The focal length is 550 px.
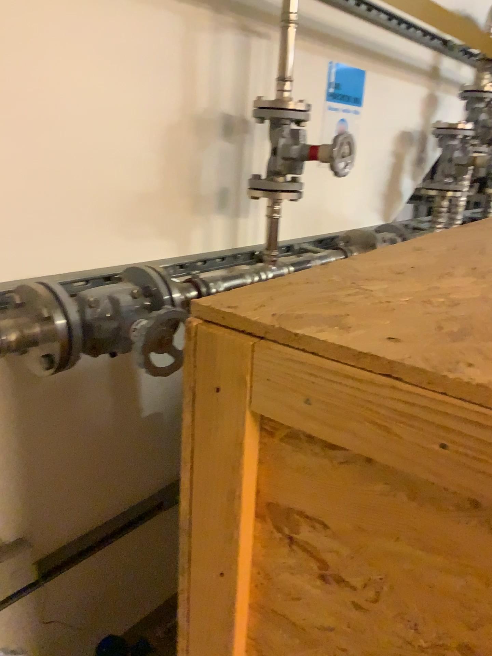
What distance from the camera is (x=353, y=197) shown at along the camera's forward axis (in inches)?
79.4

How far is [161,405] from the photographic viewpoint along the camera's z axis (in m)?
1.49

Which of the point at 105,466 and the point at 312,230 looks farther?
the point at 312,230

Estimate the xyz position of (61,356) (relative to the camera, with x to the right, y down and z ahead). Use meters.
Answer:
(-0.31, 0.06, 0.94)

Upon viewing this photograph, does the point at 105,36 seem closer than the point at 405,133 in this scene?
Yes

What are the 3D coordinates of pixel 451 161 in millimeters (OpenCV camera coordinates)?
(837, -647, 2221)

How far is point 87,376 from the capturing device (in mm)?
1288

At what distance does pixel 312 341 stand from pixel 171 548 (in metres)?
1.51

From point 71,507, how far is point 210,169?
0.92m

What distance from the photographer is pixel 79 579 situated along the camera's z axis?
4.72 ft

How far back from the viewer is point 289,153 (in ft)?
4.36

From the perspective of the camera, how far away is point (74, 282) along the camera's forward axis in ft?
3.29

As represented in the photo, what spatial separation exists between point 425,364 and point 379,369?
0.03 metres

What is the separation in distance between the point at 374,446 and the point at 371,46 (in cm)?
181

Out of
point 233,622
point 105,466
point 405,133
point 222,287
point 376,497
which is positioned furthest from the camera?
point 405,133

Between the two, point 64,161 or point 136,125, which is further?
point 136,125

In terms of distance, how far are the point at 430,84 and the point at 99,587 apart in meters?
2.18

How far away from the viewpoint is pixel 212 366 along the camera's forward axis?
46 cm

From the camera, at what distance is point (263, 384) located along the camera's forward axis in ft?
1.41

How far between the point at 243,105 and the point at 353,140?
0.66 m

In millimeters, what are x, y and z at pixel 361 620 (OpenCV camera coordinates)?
(97, 249, 454)

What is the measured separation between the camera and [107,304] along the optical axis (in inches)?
38.4

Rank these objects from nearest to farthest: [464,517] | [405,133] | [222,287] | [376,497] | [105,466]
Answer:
[464,517], [376,497], [222,287], [105,466], [405,133]
